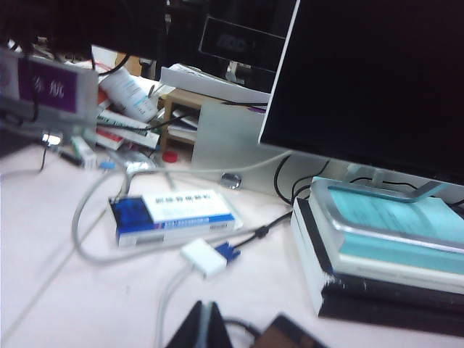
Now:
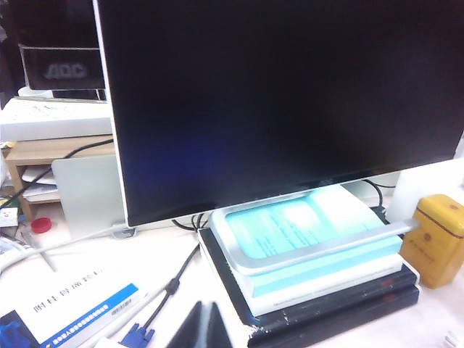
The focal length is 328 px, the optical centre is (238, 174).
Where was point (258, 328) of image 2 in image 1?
[336, 279]
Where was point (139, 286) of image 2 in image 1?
[236, 218]
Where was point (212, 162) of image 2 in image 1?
[346, 111]
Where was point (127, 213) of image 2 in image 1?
[263, 131]
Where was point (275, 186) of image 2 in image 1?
[391, 160]
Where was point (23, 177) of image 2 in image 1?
[173, 113]
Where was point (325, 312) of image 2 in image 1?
[405, 298]
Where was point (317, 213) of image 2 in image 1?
[420, 216]
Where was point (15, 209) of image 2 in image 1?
[158, 135]
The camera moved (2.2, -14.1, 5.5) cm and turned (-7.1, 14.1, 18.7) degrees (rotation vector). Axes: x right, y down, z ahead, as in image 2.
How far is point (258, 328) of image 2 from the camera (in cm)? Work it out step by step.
In image 1: (336, 279)
Lens distortion: small
Corrected for the turn = (336, 279) rotated by (7.1, -14.1, -18.7) degrees = (272, 211)
Disparity in y = 211 - 328 = -117 px
Pixels from centre = 211 - 174 = 37 px
Depth = (focal length × move down - pixels from centre × move ahead) / disparity = (328 × (-14.1) - 37 × 5.5) / (-117) = (-4624.8 - 203.5) / (-117) = -4828.3 / (-117) = 41.3 cm
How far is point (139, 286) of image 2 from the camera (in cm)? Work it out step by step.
In image 1: (236, 218)
Lens distortion: small
Corrected for the turn = (236, 218) rotated by (7.1, -14.1, -18.7) degrees = (163, 190)
Disparity in y = 190 - 286 = -96 px
Pixels from centre = 190 - 174 = 16 px
Depth = (focal length × move down - pixels from centre × move ahead) / disparity = (328 × (-14.1) - 16 × 5.5) / (-96) = (-4624.8 - 88) / (-96) = -4712.8 / (-96) = 49.1 cm
